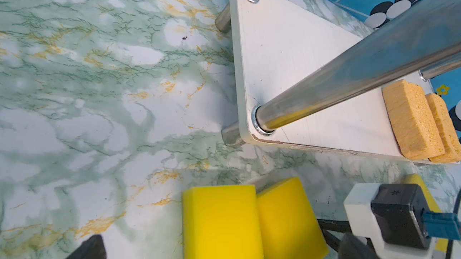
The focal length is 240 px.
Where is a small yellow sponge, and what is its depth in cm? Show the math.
Location: (221, 230)
Endpoints: (183, 248), (261, 244)
Size in the image = sqrt((261 - 183)^2 + (248 - 244)^2) = 78 px
True size ≈ 7.5 cm
Distance from the camera = focal length * true size / size in the image = 240 * 7.5 / 78 = 23.1 cm
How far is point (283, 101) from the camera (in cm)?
20.3
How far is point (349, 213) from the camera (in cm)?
21.4
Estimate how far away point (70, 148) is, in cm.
20.5
